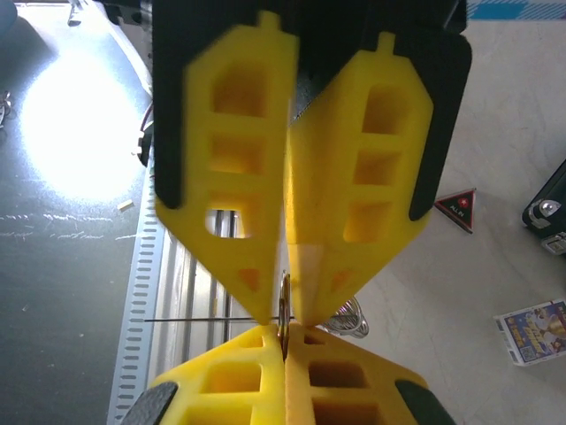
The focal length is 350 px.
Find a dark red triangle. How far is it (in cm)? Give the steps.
Position in the image: (455, 210)
Edges: (438, 209), (472, 211)
Apparent size = √((472 − 438)² + (211 − 209)²) = 34 px
Physical size ≈ 4.7 cm
Depth = focal length × physical size ÷ apparent size = 350 × 4.7 ÷ 34 = 48.4 cm
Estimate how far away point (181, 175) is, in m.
0.067
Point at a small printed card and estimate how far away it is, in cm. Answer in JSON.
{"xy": [535, 330], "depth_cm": 42.1}
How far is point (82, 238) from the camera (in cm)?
48.0
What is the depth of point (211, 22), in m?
0.061
